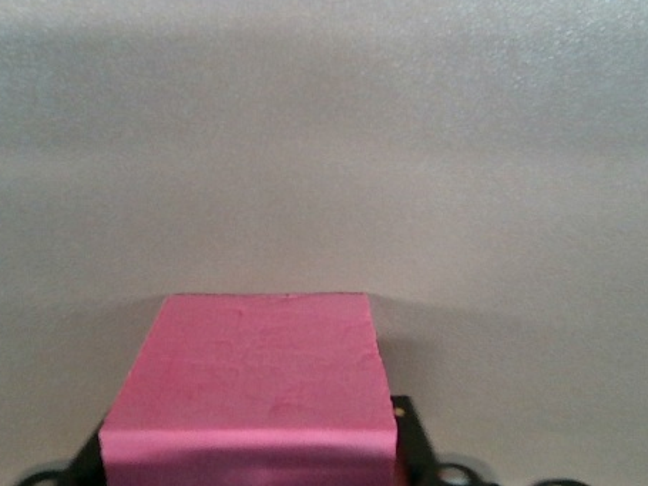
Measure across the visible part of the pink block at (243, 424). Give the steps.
Real size: about 5.8 cm
Endpoints: (104, 424), (393, 424)
Size in the image = 393 - 104 = 289 px
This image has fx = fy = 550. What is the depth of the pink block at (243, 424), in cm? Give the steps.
Distance from the camera = focal length * real size / size in the image = 550 * 5.8 / 289 = 11.0 cm
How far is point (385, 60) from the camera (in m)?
0.141
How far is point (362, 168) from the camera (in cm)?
15.0
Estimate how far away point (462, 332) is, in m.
0.165
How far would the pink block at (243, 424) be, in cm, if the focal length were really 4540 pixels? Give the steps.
Distance from the camera = focal length * real size / size in the image = 4540 * 5.8 / 289 = 91.1 cm
